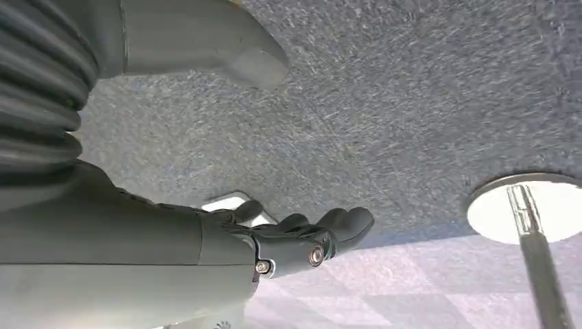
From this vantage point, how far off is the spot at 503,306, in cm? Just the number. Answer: 130.5
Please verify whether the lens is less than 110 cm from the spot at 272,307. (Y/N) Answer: N
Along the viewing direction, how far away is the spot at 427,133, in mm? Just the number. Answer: 759
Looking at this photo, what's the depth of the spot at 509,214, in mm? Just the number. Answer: 833
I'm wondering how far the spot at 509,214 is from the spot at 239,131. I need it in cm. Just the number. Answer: 81.4
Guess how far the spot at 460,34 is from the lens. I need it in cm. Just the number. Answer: 57.7
